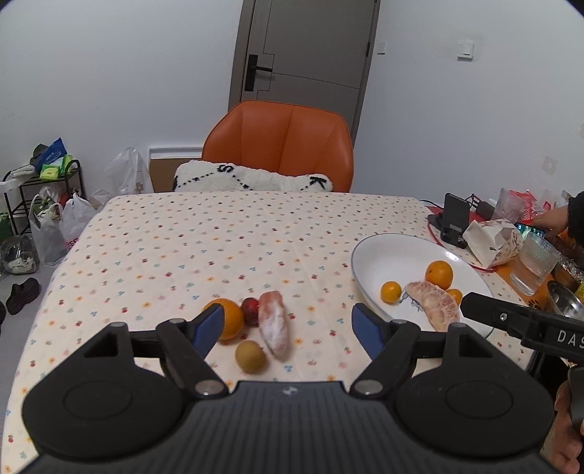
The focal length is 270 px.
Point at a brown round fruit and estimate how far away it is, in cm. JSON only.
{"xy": [250, 356], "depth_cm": 20.7}
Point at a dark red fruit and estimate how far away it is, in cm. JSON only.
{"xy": [249, 310], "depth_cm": 25.1}
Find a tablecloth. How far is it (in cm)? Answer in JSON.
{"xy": [219, 241], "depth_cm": 38.0}
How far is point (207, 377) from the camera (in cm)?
6.4
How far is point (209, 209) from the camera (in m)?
0.46
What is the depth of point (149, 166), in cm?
147.0
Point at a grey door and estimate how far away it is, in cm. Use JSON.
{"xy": [307, 51], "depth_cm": 139.5}
